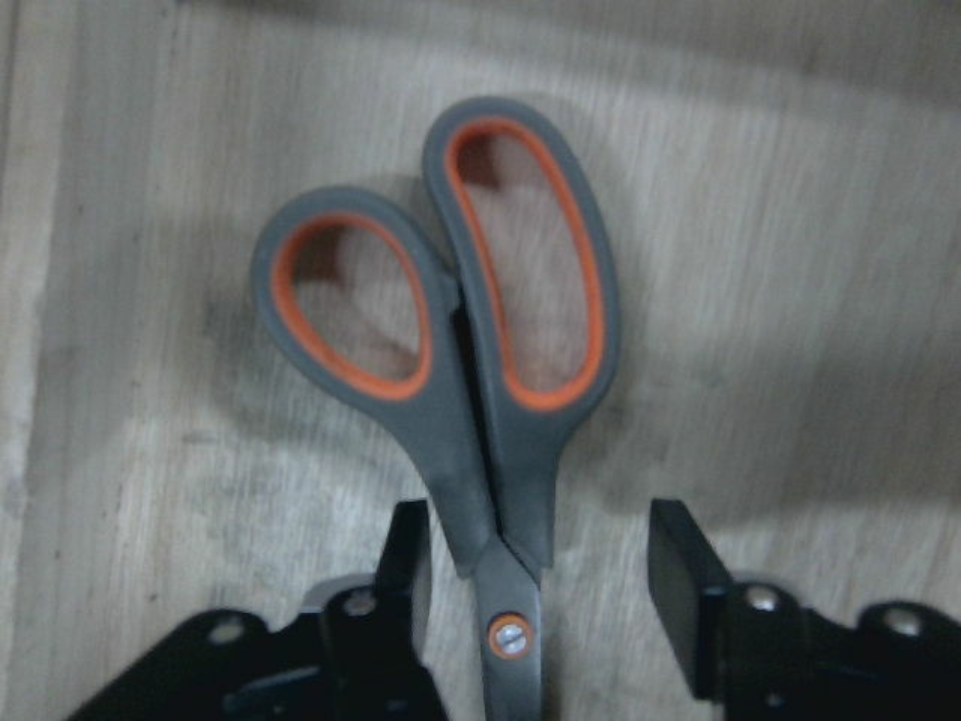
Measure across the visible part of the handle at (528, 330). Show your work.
Physical size ≈ 3.4 cm
Endpoints: (473, 343), (617, 312)
Apparent size = sqrt((617 - 473)^2 + (343 - 312)^2) = 147 px
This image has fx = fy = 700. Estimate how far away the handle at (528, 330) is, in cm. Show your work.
Distance = focal length * physical size / apparent size = 700 * 3.4 / 147 = 16.2 cm
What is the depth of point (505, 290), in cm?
16.4
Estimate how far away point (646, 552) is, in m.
0.171
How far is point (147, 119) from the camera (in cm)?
15.3
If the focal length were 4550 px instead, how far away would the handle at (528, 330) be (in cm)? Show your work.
Distance = focal length * physical size / apparent size = 4550 * 3.4 / 147 = 105.2 cm
